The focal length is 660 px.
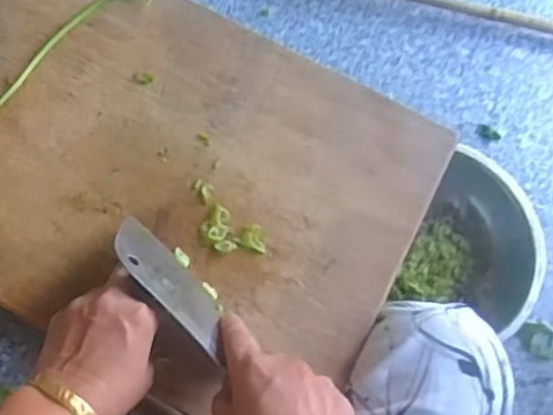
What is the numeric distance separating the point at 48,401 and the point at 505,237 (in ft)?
2.249

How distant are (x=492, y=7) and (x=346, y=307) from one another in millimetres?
709

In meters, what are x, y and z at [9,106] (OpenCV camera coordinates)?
(-0.211, -0.082, 0.490)

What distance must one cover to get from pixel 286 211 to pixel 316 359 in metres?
0.112

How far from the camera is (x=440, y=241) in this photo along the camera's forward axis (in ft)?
3.024

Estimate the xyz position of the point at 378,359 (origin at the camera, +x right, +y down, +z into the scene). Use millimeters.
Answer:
(66, 105, 476)

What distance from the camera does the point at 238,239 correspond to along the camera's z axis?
0.502m

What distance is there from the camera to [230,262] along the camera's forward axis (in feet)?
1.633

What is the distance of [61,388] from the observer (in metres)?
0.357

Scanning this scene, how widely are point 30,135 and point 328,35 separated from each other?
629 millimetres

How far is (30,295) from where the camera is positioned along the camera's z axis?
456mm

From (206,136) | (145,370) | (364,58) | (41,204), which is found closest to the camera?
(145,370)

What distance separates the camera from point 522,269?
0.883m

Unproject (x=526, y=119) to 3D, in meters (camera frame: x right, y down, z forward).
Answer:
(0.338, -0.123, 1.041)

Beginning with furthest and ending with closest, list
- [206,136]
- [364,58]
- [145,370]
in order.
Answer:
[364,58]
[206,136]
[145,370]

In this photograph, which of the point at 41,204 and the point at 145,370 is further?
the point at 41,204

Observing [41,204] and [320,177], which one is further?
[320,177]

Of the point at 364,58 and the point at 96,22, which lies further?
the point at 364,58

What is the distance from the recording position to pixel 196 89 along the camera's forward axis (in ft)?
1.757

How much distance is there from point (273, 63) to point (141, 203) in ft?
0.538

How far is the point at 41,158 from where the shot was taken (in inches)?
19.25

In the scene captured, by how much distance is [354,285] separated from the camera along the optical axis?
1.694ft

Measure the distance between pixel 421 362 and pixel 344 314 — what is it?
0.217 feet
